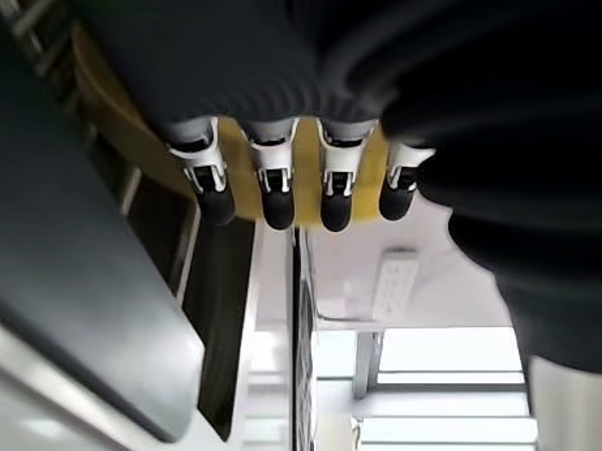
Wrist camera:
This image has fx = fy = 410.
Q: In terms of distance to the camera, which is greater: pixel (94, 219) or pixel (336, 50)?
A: pixel (94, 219)
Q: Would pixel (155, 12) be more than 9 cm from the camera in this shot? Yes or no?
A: no
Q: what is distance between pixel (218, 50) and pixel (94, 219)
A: 4.1 cm
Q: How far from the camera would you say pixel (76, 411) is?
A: 7.7 cm
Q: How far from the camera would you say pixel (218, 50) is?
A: 7.4 cm
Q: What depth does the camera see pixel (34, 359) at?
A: 6.9 cm
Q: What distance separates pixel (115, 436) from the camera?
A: 8.8 cm
